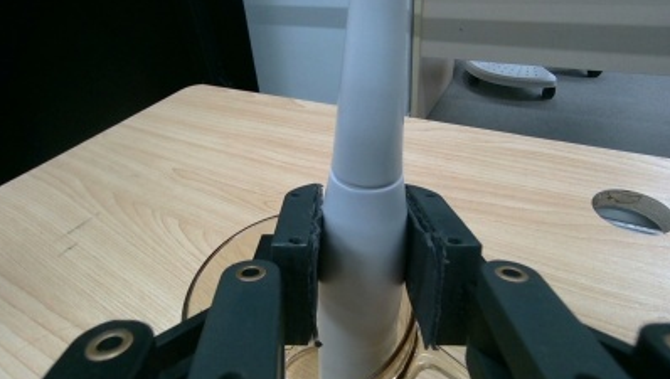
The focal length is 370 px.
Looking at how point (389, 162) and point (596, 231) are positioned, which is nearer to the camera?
point (389, 162)

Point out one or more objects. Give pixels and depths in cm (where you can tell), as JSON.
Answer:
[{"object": "amber glass cup", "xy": [303, 371]}, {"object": "white toothbrush handle", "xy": [366, 149], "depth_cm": 8.1}]

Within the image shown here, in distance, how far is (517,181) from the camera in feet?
1.019

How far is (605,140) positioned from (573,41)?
1.428ft

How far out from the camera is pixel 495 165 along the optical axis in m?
0.330

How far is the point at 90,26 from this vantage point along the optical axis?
101.4 cm

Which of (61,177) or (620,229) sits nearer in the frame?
(620,229)

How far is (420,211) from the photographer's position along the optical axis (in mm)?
93

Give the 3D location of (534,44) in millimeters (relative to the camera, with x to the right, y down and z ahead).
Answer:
(605, -439, 1114)

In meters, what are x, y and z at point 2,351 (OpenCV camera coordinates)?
(-0.208, 0.101, 0.224)

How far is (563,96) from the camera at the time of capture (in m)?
1.563

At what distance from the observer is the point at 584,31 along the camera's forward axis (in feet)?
3.387

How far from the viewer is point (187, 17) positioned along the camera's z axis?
1.248 m

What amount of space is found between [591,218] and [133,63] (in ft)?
4.210

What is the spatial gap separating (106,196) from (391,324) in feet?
1.120

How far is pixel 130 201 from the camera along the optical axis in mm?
336

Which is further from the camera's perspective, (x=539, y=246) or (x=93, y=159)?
(x=93, y=159)

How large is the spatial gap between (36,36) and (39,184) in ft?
2.614
